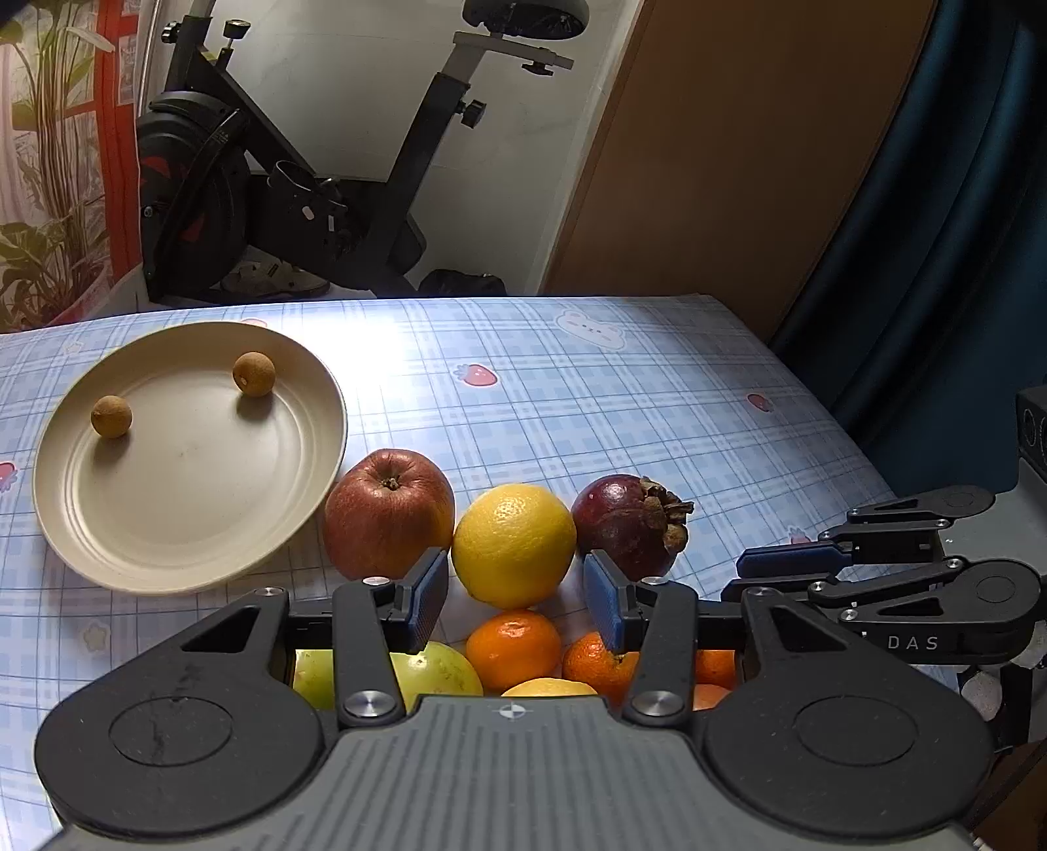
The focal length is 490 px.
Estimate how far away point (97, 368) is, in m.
0.225
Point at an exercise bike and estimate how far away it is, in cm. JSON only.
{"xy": [205, 208], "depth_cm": 81.5}
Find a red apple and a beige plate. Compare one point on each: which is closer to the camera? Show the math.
Red apple: at (390, 509), depth ≈ 19.1 cm
Beige plate: at (212, 476), depth ≈ 23.1 cm
Comparison: 19.1 < 23.1
Closer to the camera: red apple
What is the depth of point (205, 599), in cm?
19.1
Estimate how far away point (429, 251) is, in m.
1.188
